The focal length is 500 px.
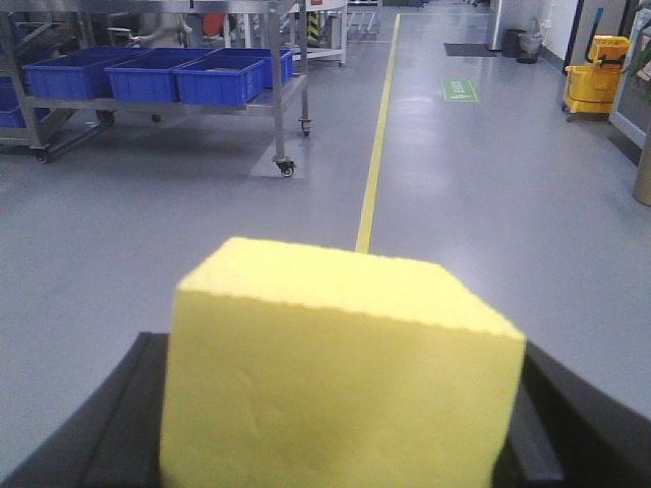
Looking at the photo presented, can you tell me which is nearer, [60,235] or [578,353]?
[578,353]

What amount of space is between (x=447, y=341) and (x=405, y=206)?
235.0 cm

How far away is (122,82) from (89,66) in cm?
21.1

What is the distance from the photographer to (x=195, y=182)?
8.670 ft

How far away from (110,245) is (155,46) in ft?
5.956

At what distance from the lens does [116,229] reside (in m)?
2.224

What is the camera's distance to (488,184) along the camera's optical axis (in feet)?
8.572

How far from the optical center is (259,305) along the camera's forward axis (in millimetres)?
72

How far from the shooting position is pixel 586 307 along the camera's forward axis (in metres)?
1.731

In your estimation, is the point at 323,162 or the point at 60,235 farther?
the point at 323,162

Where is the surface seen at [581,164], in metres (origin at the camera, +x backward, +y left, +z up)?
(-2.831, -1.412, 0.339)

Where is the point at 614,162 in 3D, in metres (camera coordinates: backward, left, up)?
(-2.856, -1.612, 0.353)

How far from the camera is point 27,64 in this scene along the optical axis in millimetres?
2567

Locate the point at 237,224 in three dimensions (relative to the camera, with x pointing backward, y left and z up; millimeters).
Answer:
(-2259, 406, 4)

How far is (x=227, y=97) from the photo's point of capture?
246.1 cm

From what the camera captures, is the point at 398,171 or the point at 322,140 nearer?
the point at 398,171

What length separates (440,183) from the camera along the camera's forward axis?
103.52 inches

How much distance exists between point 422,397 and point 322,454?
0.059 ft

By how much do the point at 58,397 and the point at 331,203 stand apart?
1407 millimetres

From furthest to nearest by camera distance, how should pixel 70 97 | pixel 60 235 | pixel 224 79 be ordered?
pixel 70 97 > pixel 224 79 > pixel 60 235

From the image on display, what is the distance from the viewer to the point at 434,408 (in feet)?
0.251

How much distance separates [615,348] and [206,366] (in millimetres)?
1774

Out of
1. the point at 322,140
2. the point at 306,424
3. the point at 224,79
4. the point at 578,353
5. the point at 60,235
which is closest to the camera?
the point at 306,424
